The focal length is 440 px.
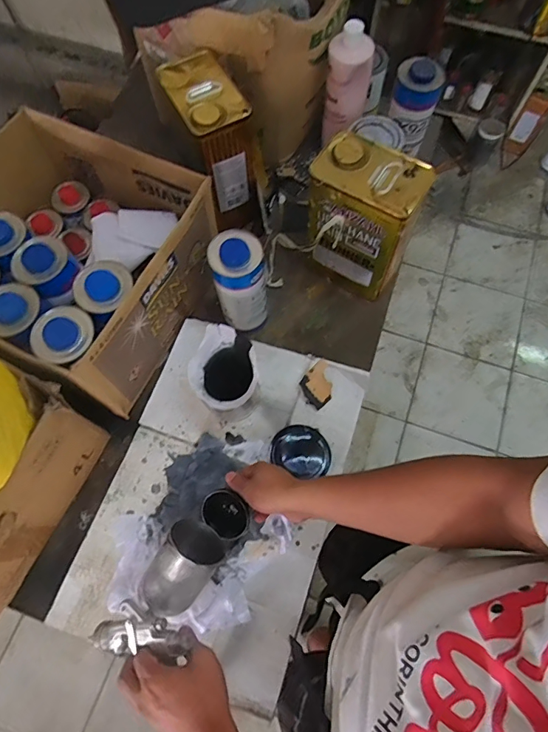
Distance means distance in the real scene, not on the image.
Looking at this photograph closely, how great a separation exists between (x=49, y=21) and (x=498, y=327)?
2.119m

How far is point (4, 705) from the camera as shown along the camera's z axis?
1.152m

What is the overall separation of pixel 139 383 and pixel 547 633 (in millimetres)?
645

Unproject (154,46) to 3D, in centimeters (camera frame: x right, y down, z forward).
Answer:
(-21.9, -58.5, 80.1)

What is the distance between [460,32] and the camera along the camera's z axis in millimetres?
1722

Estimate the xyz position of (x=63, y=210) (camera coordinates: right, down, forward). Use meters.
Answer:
(-0.399, -0.295, 0.830)

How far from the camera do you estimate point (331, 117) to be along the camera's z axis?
34.16 inches

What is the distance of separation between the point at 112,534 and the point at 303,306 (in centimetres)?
51.0

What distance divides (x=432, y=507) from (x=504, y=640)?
0.154 m

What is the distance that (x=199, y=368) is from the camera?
0.679m

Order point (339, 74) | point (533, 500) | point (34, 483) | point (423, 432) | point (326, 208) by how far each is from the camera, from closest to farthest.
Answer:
1. point (533, 500)
2. point (34, 483)
3. point (326, 208)
4. point (339, 74)
5. point (423, 432)

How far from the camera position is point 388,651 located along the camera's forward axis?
0.343 metres

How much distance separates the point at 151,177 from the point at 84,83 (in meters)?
1.474

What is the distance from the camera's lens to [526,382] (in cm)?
148.6

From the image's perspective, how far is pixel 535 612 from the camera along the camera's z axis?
0.287 meters

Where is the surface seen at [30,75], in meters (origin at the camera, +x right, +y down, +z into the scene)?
(-1.046, -1.246, 1.877)

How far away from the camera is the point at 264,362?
77.5 cm

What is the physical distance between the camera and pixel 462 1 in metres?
1.487

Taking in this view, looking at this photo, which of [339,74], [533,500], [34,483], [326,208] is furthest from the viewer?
[339,74]

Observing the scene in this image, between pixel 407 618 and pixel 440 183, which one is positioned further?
pixel 440 183

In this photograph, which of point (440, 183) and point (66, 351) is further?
point (440, 183)

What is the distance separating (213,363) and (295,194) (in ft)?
1.419

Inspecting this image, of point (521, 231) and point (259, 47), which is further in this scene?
point (521, 231)
